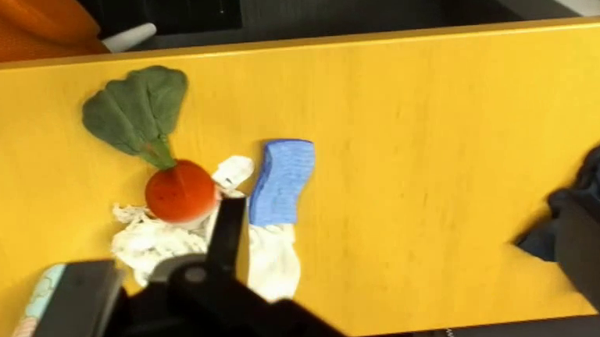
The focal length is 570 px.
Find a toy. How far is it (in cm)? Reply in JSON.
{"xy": [179, 190], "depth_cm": 62.4}
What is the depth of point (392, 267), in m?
0.791
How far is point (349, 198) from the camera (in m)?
0.732
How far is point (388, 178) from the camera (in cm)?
72.0
